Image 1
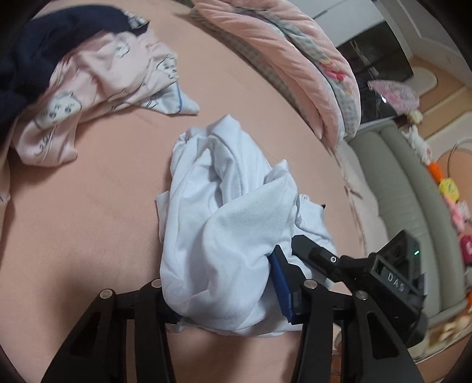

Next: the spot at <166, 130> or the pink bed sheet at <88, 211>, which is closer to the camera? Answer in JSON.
{"value": "pink bed sheet at <88, 211>"}
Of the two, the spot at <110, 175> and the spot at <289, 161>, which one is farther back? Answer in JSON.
{"value": "spot at <289, 161>"}
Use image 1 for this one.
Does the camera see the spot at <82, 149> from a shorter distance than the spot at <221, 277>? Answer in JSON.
{"value": false}
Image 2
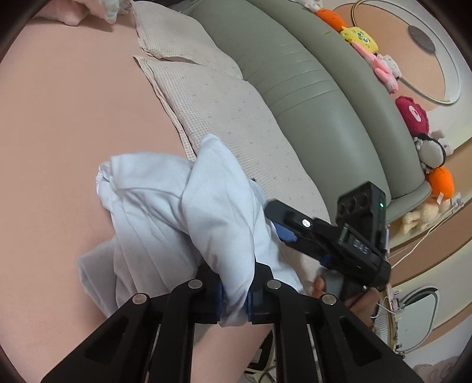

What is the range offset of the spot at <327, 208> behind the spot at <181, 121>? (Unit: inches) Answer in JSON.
{"value_in": 10.2}
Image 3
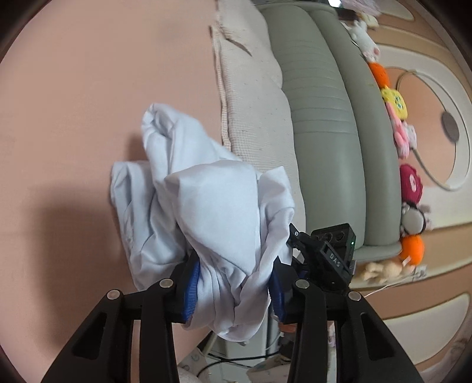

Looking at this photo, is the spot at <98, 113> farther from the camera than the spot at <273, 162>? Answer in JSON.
{"value": false}
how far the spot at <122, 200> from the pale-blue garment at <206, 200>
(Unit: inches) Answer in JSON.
{"value_in": 3.3}
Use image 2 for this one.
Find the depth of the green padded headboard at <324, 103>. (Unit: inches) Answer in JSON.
{"value_in": 20.2}
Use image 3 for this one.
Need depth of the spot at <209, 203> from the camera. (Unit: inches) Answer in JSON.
{"value_in": 3.7}
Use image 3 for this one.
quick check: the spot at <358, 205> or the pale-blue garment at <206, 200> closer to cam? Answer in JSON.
{"value": "pale-blue garment at <206, 200>"}
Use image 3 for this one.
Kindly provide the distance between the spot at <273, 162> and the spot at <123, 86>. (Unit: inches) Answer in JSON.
{"value_in": 14.4}
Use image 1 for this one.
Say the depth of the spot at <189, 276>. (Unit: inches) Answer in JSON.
{"value_in": 3.2}
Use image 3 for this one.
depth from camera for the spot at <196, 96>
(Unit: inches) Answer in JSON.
{"value_in": 10.4}
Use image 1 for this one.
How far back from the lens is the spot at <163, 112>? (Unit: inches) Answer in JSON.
{"value_in": 6.8}
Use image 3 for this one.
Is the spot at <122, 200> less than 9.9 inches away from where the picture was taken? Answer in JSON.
{"value": true}
